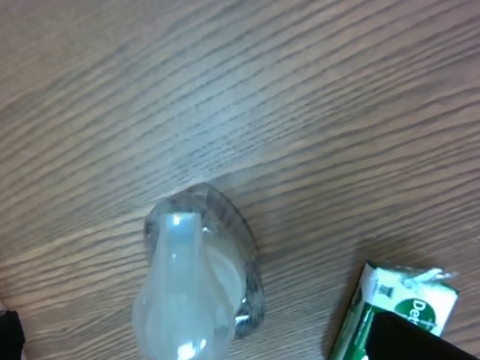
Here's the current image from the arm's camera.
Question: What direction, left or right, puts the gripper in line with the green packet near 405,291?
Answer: Right.

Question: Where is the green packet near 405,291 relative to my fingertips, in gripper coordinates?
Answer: Right 14.3cm; down 8.4cm; forward 12.2cm.

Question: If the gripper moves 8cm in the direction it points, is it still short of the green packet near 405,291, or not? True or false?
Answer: True.

